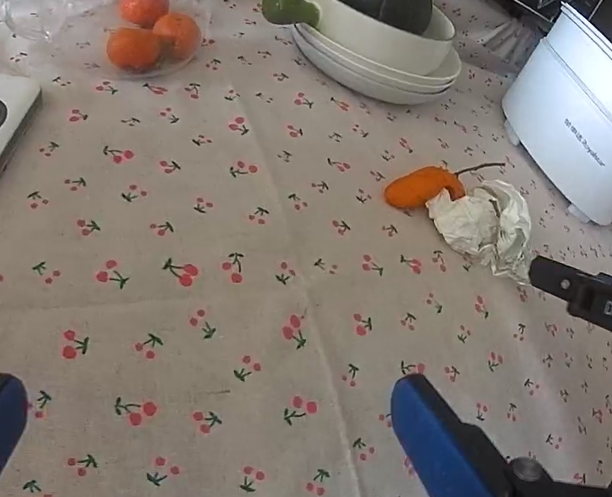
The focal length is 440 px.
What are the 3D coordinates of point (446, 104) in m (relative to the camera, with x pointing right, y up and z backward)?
(0.158, 0.152, -0.438)

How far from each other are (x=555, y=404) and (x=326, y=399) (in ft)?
0.615

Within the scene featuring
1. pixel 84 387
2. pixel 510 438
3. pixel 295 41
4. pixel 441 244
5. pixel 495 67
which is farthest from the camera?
pixel 495 67

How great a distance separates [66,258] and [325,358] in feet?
0.467

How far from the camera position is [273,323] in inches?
8.70

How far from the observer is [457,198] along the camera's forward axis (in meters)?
0.315

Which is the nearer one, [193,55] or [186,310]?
[186,310]

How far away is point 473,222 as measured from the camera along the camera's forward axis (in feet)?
0.982

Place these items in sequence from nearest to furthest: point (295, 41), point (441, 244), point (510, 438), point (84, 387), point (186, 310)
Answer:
point (84, 387) < point (186, 310) < point (510, 438) < point (441, 244) < point (295, 41)

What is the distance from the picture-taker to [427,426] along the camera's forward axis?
0.092 meters

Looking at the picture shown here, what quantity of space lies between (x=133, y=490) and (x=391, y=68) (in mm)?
343

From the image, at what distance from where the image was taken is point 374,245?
0.284 meters

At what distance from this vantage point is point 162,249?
21.7 centimetres

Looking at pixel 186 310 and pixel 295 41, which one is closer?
pixel 186 310

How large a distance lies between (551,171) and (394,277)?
29.6 centimetres

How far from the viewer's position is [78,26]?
10.30 inches

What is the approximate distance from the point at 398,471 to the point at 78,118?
0.926ft

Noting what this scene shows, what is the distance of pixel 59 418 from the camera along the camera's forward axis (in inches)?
6.00

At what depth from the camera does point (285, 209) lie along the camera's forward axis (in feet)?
0.870

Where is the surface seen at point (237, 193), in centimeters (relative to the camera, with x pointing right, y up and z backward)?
(-4.1, 3.4, -25.8)

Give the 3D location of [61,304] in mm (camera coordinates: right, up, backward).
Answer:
(-113, -27, -178)

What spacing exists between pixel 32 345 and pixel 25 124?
14.2cm

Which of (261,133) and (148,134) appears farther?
(261,133)
